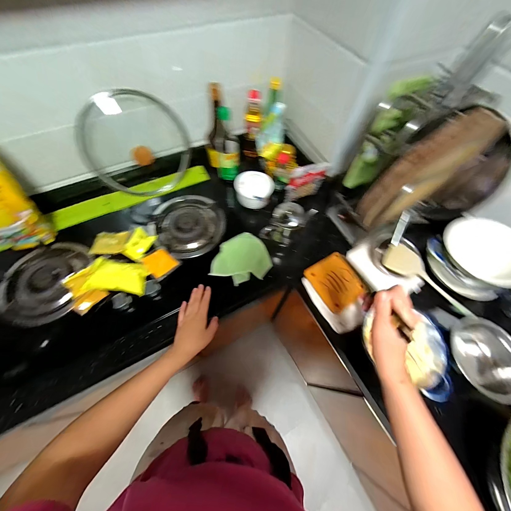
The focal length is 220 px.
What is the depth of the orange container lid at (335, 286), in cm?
63.6
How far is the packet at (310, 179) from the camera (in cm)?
72.6
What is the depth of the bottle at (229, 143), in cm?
70.9
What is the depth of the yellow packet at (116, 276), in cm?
58.5
